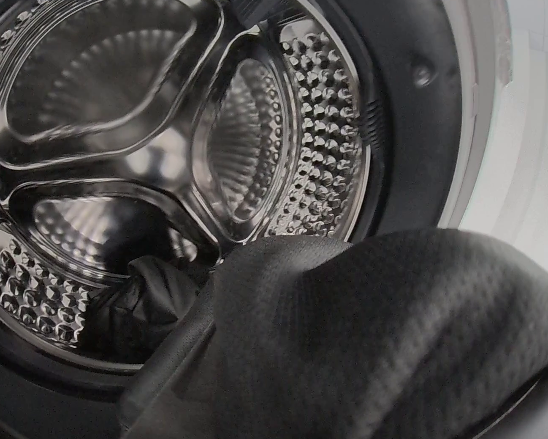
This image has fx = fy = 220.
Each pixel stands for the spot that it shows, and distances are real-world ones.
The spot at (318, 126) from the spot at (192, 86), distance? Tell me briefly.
Best guess: 8.5 inches.
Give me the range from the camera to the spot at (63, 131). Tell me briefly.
About 7.5 inches from the camera.
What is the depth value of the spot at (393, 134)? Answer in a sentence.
The camera is 5.5 inches from the spot at (393, 134).
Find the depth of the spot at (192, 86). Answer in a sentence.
The depth is 10.1 inches.
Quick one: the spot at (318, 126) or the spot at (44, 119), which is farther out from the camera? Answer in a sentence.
The spot at (318, 126), it's more distant.
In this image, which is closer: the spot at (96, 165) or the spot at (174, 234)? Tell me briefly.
The spot at (96, 165).
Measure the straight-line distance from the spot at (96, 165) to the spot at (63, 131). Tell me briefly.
approx 2.6 inches
